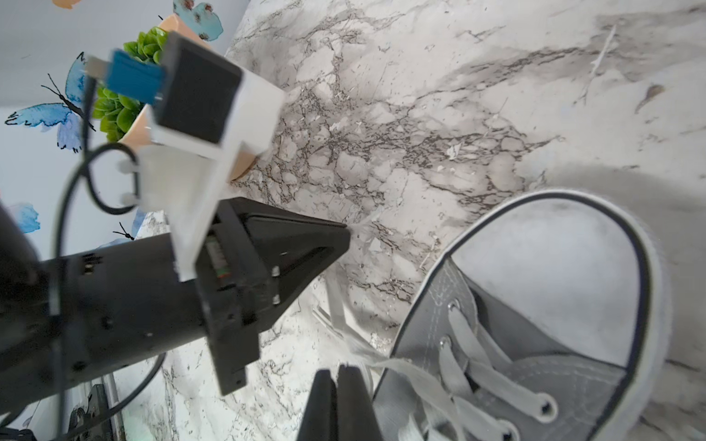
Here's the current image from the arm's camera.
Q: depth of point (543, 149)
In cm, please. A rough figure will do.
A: 18
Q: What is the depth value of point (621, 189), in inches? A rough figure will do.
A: 6
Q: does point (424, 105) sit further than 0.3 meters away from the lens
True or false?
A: False
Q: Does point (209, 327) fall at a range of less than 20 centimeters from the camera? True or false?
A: True
